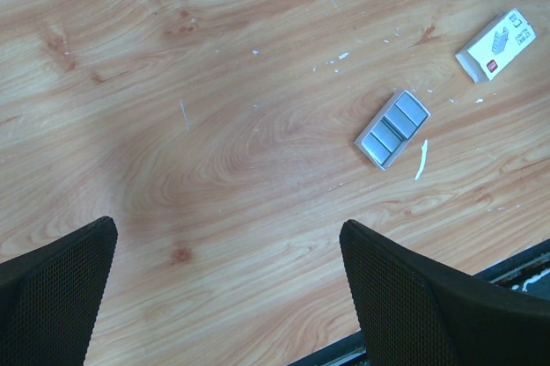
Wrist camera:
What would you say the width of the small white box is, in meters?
Approx. 0.033 m.
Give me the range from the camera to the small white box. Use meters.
Approx. 0.297 m.
